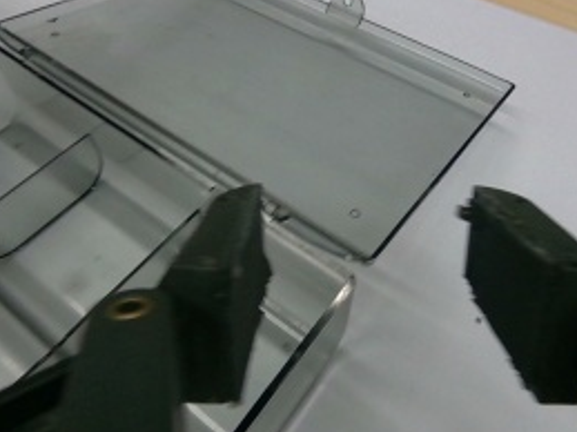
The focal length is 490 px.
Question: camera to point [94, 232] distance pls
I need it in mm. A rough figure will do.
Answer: 195mm

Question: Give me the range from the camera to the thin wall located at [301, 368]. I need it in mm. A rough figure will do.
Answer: 131mm

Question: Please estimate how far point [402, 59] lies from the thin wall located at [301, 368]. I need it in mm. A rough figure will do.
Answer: 174mm

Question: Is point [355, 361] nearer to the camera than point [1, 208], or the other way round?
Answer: Point [355, 361]

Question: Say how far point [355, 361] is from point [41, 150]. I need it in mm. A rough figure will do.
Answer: 163mm

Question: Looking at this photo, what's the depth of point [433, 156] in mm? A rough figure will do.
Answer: 207mm

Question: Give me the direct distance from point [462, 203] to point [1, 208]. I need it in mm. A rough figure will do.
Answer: 187mm

